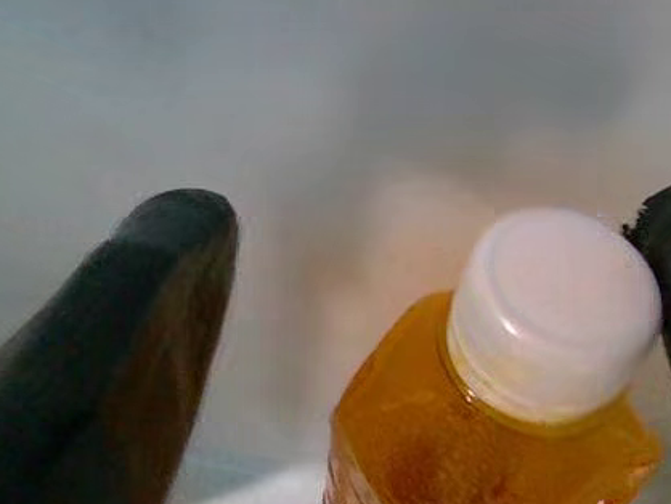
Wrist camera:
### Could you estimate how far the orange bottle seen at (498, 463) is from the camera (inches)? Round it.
Roughly 4 in from the viewpoint.

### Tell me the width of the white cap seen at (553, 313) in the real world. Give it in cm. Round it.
Roughly 3 cm.

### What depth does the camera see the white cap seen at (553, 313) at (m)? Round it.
That's 0.08 m.

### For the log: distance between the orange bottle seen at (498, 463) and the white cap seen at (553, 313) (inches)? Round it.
It comes to 1 in.

